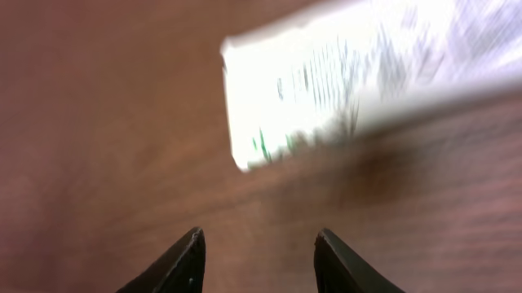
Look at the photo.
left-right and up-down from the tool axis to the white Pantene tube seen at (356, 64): 54 millimetres right; 51 millimetres up
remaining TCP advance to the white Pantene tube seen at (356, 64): 83 millimetres
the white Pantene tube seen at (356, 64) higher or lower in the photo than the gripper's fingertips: higher
